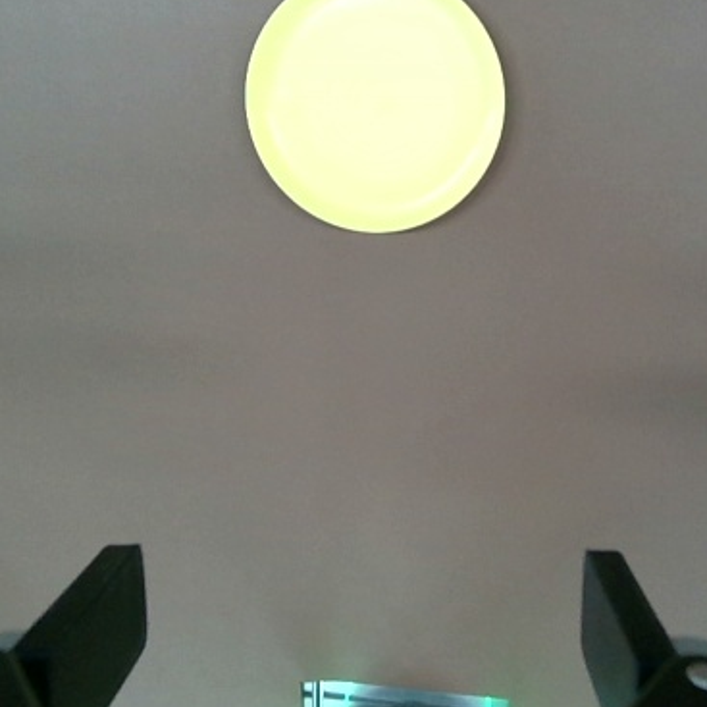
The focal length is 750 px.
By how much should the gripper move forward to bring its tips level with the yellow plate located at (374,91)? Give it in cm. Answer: about 39.8 centimetres
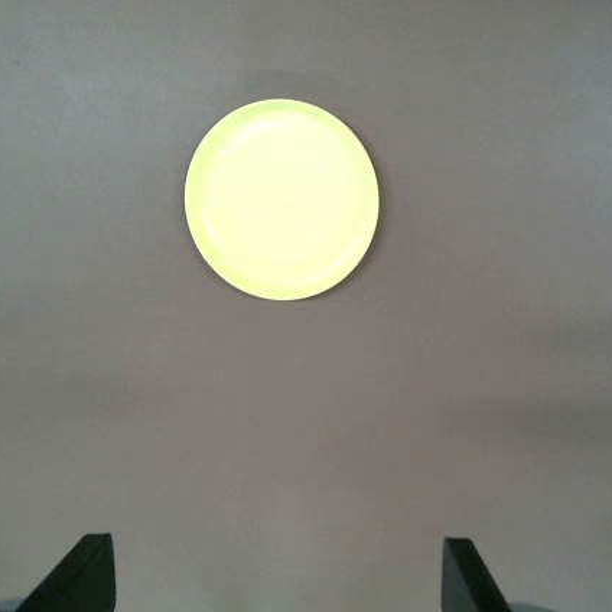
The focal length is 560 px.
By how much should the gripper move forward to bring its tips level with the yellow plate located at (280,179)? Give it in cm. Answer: about 39.6 centimetres
